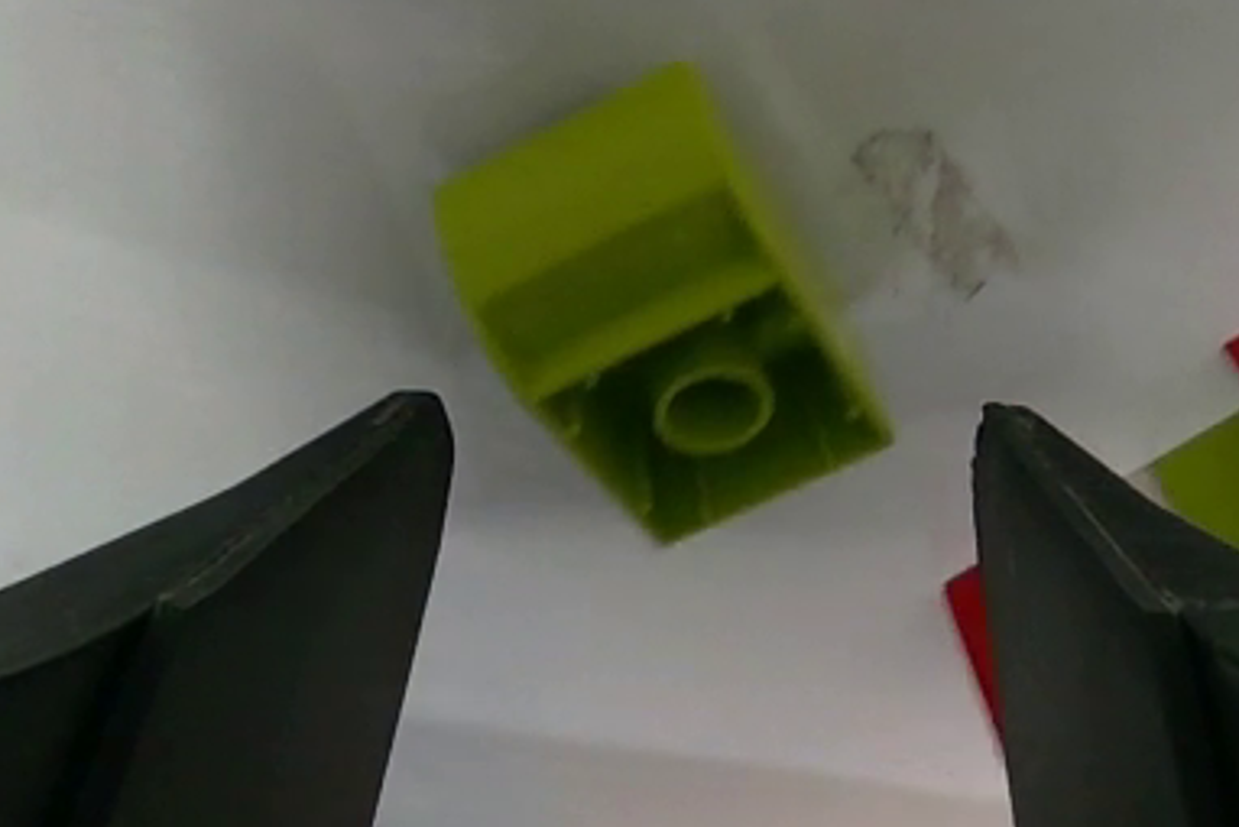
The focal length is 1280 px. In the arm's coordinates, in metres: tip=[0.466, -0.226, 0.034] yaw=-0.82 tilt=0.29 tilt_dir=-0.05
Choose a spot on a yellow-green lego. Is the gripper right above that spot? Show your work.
Yellow-green lego: at (640, 299)
Going straight down, the gripper lands at: (694, 423)
Gap right in the picture ≈ -0.006 m
Gap up in the picture ≈ 0.025 m
Picture right, in the arm's axes = (cos(yaw), sin(yaw)) = (cos(-0.82), sin(-0.82)) = (0.682, -0.731)
Picture up, in the arm's axes = (-sin(yaw), cos(yaw)) = (0.731, 0.682)
Move = gap right × picture right + gap up × picture up = -0.006 × (0.682, -0.731) + 0.025 × (0.731, 0.682) = (0.014, 0.021) m
New position = tip + move = (0.466, -0.226) + (0.014, 0.021) = (0.480, -0.205) m
Length of the move = √(0.014² + 0.021²) = 0.025 m
Lined up (within 0.02 m)? 0.025 ≥ 0.02, so no
